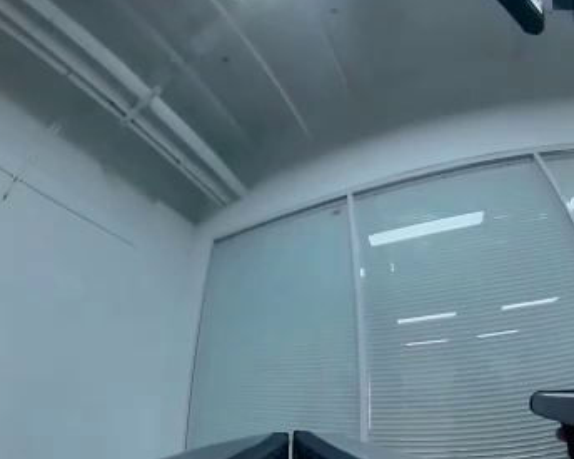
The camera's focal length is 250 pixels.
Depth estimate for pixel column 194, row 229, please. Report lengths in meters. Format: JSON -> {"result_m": 2.301}
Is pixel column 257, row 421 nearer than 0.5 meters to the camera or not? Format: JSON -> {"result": false}
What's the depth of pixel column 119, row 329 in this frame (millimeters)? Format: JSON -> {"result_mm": 1320}
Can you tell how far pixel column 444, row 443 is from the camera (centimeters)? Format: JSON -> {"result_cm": 62.8}
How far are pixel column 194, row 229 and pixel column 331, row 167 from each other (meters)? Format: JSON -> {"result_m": 1.321}
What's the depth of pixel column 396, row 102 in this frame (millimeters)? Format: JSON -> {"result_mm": 1949}
